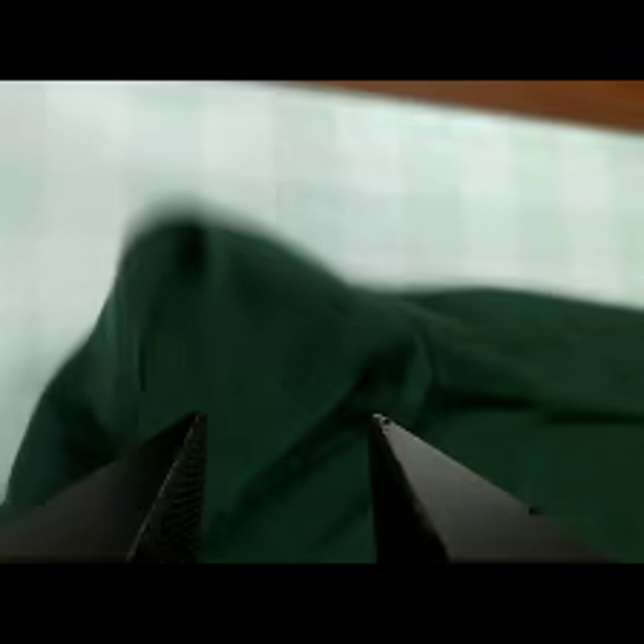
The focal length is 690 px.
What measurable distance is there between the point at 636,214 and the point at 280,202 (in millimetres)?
246

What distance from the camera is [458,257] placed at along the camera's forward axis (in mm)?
394

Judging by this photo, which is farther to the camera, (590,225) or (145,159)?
(590,225)

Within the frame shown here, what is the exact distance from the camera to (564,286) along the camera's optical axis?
0.419 meters

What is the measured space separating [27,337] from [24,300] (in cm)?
1.7

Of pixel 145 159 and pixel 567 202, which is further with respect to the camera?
pixel 567 202

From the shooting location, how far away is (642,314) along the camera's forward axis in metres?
0.426

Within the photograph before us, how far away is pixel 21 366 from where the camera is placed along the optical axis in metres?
0.310

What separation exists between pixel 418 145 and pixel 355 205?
0.056 m

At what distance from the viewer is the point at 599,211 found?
0.435 metres

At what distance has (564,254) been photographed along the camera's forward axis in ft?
1.385

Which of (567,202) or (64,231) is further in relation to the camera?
(567,202)

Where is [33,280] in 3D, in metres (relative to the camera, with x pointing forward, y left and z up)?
(0.310, 0.120, 0.024)

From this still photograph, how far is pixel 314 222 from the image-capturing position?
1.187 feet

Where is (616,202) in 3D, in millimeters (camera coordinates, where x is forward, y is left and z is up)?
(440, -202, 83)

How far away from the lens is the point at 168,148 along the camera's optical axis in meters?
0.338

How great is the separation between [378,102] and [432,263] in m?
0.094

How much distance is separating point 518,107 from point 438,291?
130mm

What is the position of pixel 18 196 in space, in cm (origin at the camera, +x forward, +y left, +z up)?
(31.1, 12.7, 6.1)

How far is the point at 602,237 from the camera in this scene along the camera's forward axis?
0.435 metres
